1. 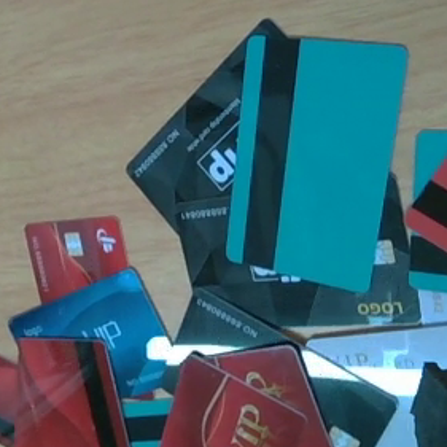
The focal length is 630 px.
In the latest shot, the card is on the right.
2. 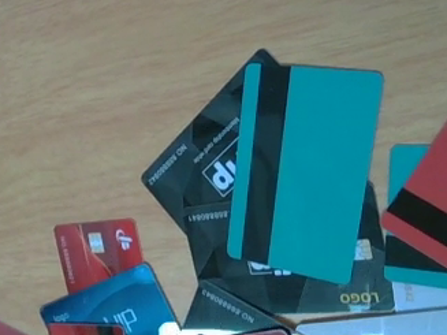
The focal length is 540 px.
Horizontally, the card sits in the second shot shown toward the right.
